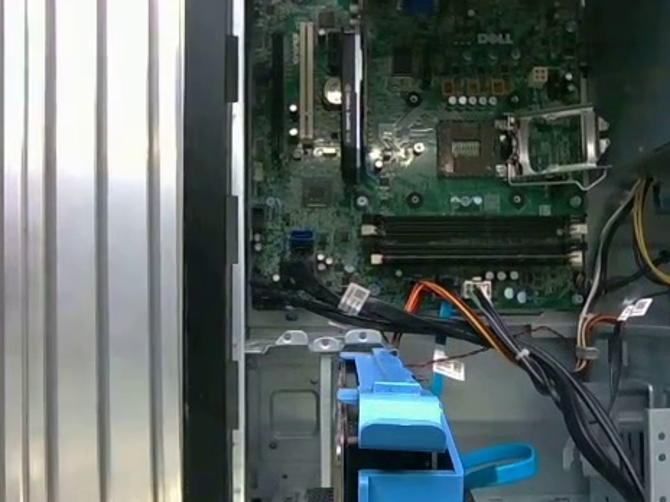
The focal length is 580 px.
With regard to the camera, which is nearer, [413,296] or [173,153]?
[413,296]

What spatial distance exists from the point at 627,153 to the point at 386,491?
0.340 m

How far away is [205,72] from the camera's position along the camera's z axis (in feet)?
0.886

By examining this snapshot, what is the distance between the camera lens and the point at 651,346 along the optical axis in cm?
32.1

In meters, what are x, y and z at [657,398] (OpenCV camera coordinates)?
(0.182, 0.083, 0.312)

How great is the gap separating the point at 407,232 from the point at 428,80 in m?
0.115

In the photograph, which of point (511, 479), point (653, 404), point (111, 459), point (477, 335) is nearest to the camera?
point (511, 479)

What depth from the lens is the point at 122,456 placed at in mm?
423

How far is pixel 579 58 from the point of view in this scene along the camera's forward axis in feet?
1.419

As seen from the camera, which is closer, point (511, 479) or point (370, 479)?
point (370, 479)

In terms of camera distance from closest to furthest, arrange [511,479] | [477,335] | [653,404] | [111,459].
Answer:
[511,479], [653,404], [477,335], [111,459]

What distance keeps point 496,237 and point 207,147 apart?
228mm

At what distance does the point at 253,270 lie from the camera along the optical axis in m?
0.413

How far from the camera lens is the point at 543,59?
0.430m

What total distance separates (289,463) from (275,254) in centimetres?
15.6

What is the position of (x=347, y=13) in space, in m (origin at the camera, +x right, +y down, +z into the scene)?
(0.009, -0.175, 0.436)

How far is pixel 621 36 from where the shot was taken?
38.2 centimetres

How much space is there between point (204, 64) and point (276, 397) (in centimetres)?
24.7

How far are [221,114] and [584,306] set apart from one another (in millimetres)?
290

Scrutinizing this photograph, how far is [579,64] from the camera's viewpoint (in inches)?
16.99

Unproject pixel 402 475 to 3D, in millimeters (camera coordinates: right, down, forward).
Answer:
(13, 43, 107)

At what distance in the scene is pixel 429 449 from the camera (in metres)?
0.110

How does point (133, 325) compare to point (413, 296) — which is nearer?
point (413, 296)
